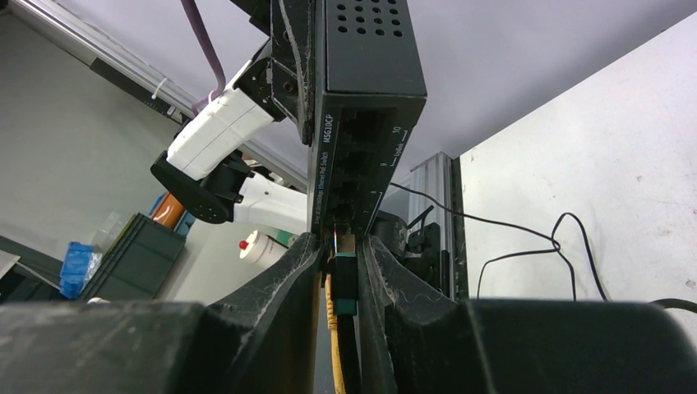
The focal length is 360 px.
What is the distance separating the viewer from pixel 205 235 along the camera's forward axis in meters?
2.450

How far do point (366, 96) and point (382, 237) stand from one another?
459 mm

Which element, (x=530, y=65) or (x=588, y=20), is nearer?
(x=588, y=20)

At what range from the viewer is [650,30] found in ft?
1.735

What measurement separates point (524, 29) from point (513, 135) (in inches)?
6.75

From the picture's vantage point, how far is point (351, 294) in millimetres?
129

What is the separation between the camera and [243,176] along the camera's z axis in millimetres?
508

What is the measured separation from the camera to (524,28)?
0.558m

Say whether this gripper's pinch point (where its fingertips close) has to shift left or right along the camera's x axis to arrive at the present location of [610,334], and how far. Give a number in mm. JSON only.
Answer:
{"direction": "right", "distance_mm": 27}

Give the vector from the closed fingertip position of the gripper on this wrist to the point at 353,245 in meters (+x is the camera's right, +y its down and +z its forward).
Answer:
(0.006, 0.001, -0.009)

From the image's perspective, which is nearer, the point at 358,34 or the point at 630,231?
the point at 358,34

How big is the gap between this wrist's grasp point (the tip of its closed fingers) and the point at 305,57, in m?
0.090

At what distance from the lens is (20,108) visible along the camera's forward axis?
2186 mm

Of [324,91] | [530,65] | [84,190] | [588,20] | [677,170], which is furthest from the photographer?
[84,190]

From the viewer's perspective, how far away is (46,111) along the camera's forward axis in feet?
7.428

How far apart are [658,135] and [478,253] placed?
0.873 ft

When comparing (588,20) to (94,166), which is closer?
(588,20)

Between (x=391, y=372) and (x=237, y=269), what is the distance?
2.558 metres

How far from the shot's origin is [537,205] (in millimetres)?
507

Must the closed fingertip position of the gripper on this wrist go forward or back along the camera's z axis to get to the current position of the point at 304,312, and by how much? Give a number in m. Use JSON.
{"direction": "back", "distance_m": 0.047}

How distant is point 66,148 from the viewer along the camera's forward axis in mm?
2252

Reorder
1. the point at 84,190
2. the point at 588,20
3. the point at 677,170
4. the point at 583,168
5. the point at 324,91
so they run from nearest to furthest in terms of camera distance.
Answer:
the point at 324,91 → the point at 677,170 → the point at 583,168 → the point at 588,20 → the point at 84,190

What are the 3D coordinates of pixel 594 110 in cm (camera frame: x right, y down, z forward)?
(36.5, -12.6, 51.7)

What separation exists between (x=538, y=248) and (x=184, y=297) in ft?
7.329

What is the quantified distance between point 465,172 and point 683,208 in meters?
0.341

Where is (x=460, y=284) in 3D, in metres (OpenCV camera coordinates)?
(0.176, 0.135, 0.544)

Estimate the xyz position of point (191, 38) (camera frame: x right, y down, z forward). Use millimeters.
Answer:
(-283, -290, 651)
